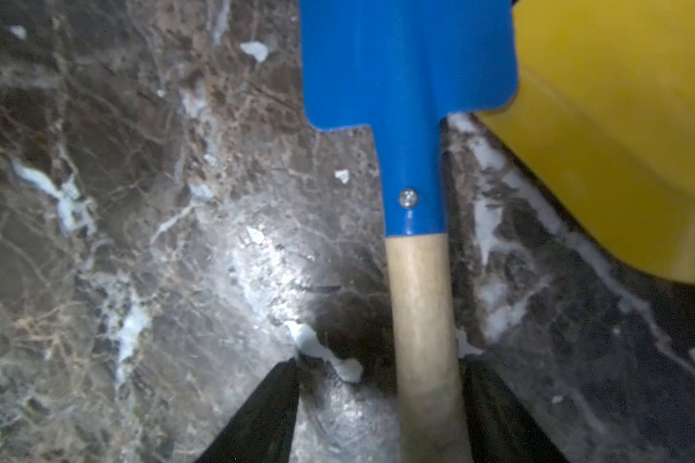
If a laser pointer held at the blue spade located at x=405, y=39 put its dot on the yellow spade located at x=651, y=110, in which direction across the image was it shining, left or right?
Right

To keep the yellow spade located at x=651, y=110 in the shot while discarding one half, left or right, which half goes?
Left

